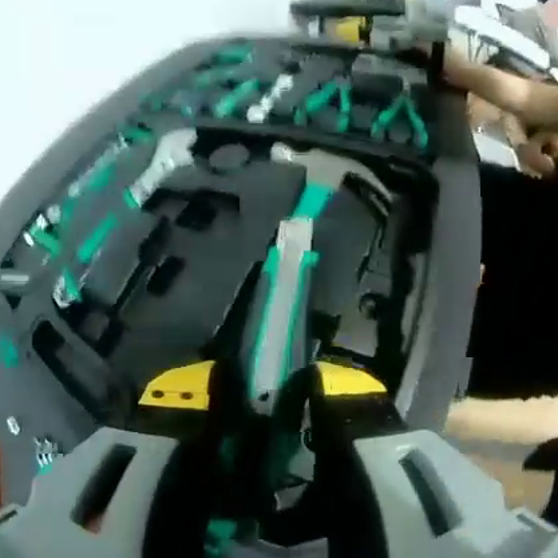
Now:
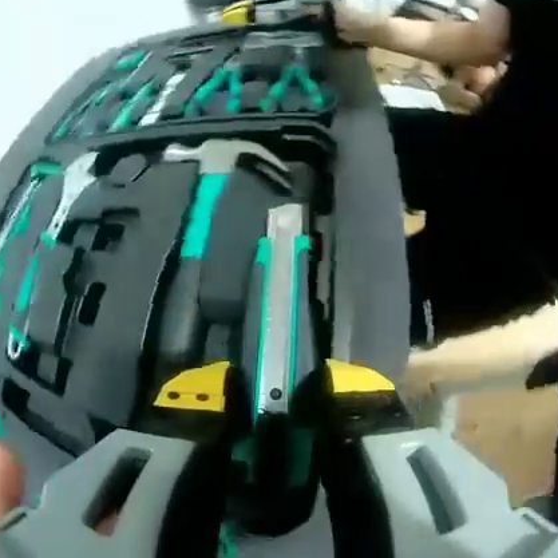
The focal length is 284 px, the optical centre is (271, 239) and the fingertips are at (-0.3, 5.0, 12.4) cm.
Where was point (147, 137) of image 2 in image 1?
[252, 130]
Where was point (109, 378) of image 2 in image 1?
[166, 353]
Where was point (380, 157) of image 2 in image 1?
[471, 208]
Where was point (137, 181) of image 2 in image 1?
[238, 171]
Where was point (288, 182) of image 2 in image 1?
[386, 211]
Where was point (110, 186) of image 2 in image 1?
[208, 168]
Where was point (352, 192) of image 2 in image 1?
[445, 237]
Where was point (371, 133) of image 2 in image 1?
[467, 183]
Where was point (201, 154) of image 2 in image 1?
[308, 162]
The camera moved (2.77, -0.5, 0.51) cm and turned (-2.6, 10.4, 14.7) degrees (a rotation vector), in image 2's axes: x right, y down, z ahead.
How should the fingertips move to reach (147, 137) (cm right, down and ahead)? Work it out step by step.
Same point in image 1: (252, 130)
Lens distortion: too large to triangulate
Depth by eye: about 23.7 cm
Right of the camera: about -11.6 cm
Down from the camera: about -9.6 cm
From the fingertips = (right, down, depth) - fingertips = (-11.6, -9.6, 23.7) - (-0.3, 5.0, 12.4) = (-11.3, -14.6, 11.3) cm
Between the fingers? no
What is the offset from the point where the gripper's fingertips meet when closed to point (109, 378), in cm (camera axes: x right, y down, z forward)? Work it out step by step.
Same point in image 1: (166, 353)
Lens distortion: too large to triangulate
Depth by eye: about 13.1 cm
Right of the camera: about -9.5 cm
Down from the camera: about 8.1 cm
From the fingertips = (right, down, depth) - fingertips = (-9.5, 8.1, 13.1) - (-0.3, 5.0, 12.4) = (-9.2, 3.1, 0.7) cm
Between the fingers? no
